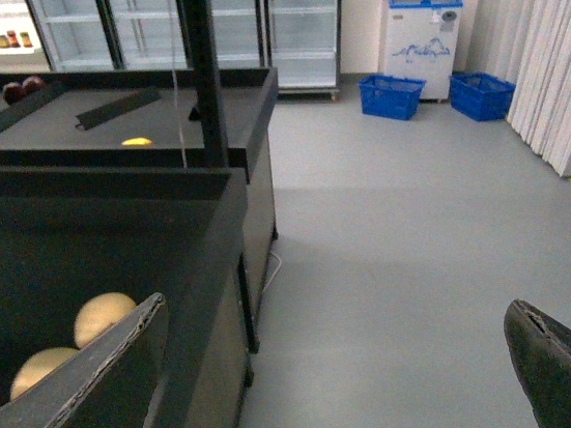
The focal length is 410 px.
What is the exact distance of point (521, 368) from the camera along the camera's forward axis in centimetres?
9.0

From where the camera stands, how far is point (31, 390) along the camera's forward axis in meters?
0.07

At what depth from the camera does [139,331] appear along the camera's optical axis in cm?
8.4

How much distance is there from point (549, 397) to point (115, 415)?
0.282ft

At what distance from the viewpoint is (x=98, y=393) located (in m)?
0.07

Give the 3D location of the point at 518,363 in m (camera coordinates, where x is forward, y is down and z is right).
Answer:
(0.091, 0.034, 0.053)

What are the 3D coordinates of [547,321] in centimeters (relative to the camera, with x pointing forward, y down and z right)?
(8.4, 2.3, 5.5)

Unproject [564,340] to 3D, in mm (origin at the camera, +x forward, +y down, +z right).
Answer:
(78, 25, 55)

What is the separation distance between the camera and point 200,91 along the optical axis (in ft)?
2.75

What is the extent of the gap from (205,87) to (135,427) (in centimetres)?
81.4

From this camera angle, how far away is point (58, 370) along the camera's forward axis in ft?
0.24

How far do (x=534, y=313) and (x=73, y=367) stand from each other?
0.305 ft

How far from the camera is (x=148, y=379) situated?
9.0cm

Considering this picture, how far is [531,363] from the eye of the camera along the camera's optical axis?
0.09m

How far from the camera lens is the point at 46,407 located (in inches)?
2.57
